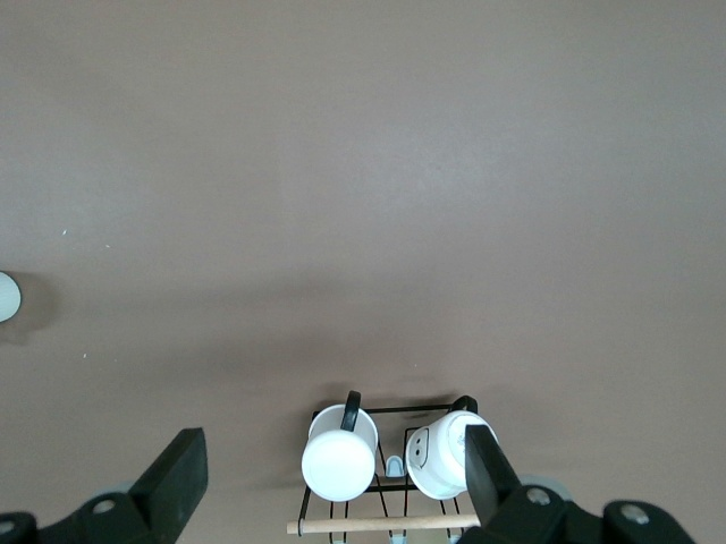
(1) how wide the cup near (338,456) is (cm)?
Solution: ~8.1 centimeters
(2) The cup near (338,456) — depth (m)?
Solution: ~0.517 meters
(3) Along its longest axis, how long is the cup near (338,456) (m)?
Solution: ~0.116 meters
